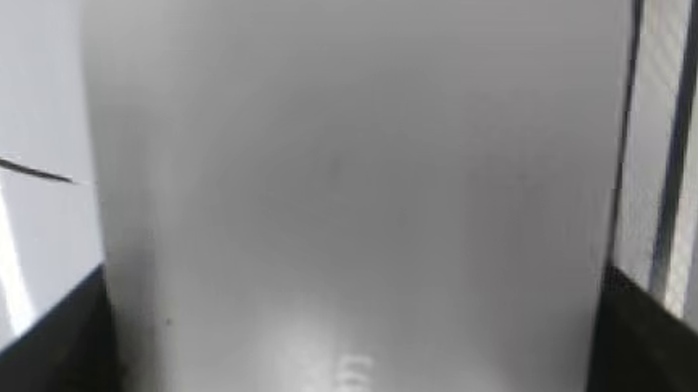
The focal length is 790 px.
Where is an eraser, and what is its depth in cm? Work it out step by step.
Location: (357, 181)
Endpoints: (103, 216), (606, 216)
Span in the image = 606 - 103 = 503 px
True span ≈ 6.1 cm
Depth = focal length × true span / span in the image = 790 × 6.1 / 503 = 9.6 cm
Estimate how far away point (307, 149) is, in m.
0.091
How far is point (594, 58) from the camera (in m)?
0.091
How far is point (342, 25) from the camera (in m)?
0.087
